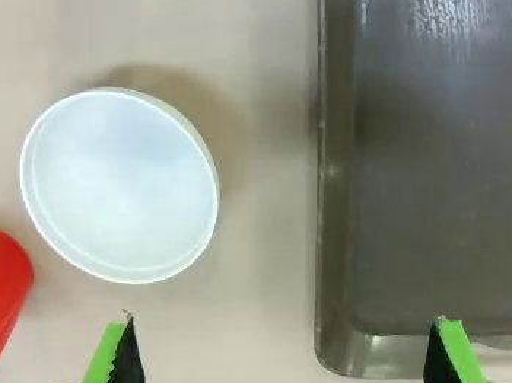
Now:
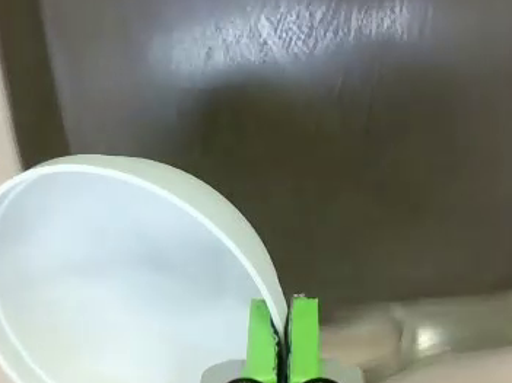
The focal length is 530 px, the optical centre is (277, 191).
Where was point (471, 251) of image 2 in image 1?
out of view
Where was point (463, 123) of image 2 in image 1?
out of view
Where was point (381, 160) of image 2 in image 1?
out of view
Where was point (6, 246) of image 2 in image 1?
hidden
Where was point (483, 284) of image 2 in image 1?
out of view
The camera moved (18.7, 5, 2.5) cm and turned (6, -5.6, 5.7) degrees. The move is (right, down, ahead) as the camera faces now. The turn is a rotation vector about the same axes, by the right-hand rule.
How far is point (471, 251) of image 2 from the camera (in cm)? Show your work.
Same point in image 1: out of view, so can't triangulate
Estimated depth ≈ 26.4 cm
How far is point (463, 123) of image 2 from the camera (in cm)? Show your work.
Same point in image 1: out of view, so can't triangulate
Estimated depth ≈ 24.2 cm
